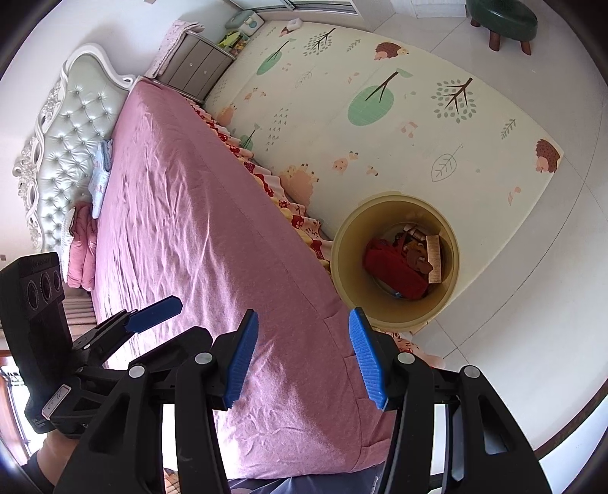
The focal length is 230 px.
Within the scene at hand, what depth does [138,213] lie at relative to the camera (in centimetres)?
57.9

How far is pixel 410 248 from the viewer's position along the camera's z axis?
601 mm

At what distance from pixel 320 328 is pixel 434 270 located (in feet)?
1.200

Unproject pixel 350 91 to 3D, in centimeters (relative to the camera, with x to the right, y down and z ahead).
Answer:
(19.6, -66.5, 76.4)

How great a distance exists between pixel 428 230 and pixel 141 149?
1015 millimetres

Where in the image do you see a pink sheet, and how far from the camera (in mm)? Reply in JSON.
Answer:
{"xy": [182, 213], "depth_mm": 432}

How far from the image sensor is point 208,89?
50.35 inches

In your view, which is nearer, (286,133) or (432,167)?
(432,167)

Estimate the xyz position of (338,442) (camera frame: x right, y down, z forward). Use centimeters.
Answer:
(4.6, 24.5, 23.0)

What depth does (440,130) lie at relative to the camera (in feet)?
1.965

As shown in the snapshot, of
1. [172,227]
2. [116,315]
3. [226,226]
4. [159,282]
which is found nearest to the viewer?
[116,315]

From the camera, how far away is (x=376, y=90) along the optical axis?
2.319 ft

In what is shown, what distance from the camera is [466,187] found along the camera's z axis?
57.0 centimetres

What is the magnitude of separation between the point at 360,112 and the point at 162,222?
0.774 m

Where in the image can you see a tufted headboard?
(61, 144)

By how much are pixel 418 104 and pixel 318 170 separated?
1.532ft

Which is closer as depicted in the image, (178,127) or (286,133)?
(178,127)

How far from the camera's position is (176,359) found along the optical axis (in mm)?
104

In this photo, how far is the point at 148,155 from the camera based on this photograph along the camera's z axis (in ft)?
1.906
